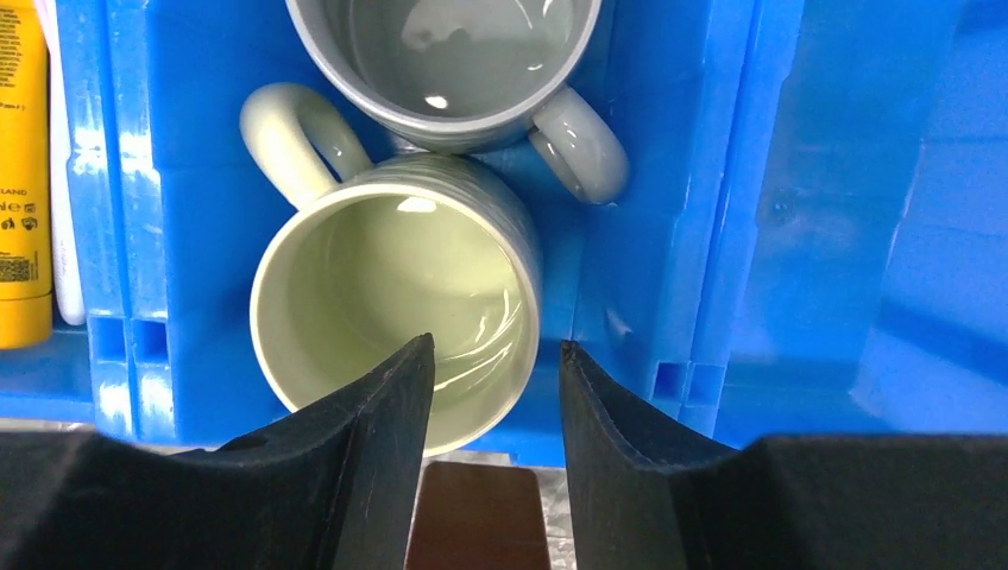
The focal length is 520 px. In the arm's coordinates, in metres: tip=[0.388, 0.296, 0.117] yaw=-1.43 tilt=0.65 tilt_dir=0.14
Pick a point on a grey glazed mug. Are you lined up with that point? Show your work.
Grey glazed mug: pixel (453, 68)
Spot straight below the gripper: (502, 282)
Offset right in the image ≈ -0.020 m
Offset up in the image ≈ 0.092 m
Image right, in the arm's axes = (cos(yaw), sin(yaw)) = (cos(-1.43), sin(-1.43)) = (0.140, -0.990)
Image up, in the arm's axes = (-sin(yaw), cos(yaw)) = (0.990, 0.140)
Move = offset right × image right + offset up × image up = -0.020 × (0.140, -0.990) + 0.092 × (0.990, 0.140) = (0.088, 0.033) m
Target = tip + move = (0.388, 0.296) + (0.088, 0.033) = (0.476, 0.329) m
Length of the move = √(0.088² + 0.033²) = 0.094 m
Lined up (within 0.02 m)? 0.094 ≥ 0.02, so no
